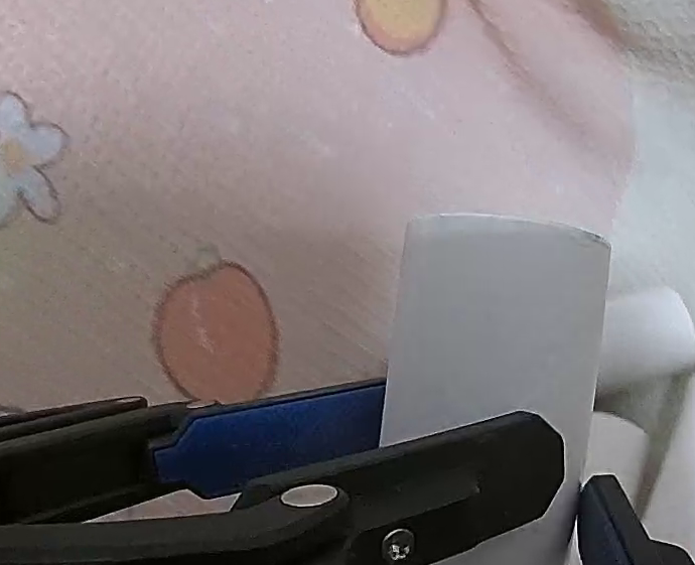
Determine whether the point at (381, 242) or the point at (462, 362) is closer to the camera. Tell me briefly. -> It looks like the point at (462, 362) is nearer.
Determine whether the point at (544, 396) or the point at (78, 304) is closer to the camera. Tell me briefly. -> It looks like the point at (544, 396) is nearer.
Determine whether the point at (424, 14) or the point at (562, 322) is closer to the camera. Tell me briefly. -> It looks like the point at (562, 322) is nearer.
